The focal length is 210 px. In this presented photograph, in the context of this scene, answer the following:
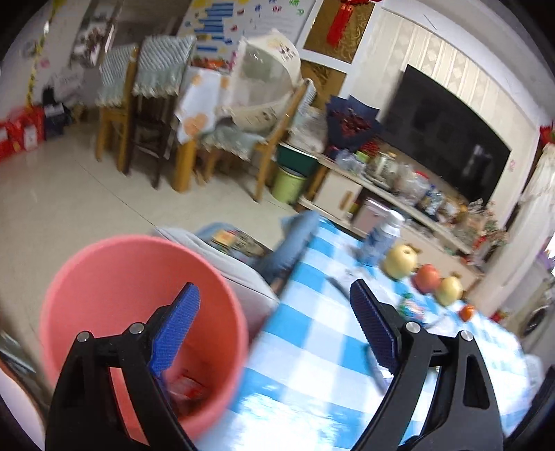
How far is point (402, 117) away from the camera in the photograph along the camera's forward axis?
4.055ft

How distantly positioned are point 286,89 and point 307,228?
1043 millimetres

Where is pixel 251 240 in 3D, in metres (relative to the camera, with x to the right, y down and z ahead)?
(-0.074, 0.047, 0.698)

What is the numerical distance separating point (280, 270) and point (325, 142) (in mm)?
1299

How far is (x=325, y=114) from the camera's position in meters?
1.384

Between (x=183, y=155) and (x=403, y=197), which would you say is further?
(x=403, y=197)

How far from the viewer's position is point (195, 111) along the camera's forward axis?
979mm

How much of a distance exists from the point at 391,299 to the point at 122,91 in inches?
63.61

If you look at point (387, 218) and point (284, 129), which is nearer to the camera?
point (387, 218)

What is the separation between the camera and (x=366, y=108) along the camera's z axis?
1.314 m

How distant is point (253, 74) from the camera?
1.076m

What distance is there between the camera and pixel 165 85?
80.2cm

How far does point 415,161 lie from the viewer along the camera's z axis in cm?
135.0

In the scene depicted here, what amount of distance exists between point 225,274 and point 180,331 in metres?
0.215

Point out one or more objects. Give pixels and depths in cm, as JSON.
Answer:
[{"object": "pink bin", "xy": [139, 243], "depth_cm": 21.8}, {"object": "checked tablecloth", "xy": [312, 347], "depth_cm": 24.3}, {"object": "red wrapper", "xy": [187, 385], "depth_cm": 22.2}]

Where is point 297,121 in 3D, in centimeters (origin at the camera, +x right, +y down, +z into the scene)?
(15.1, -68.9, 126.6)

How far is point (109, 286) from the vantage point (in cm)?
20.7

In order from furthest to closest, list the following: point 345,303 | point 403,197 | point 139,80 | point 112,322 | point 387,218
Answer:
point 403,197 → point 139,80 → point 387,218 → point 345,303 → point 112,322
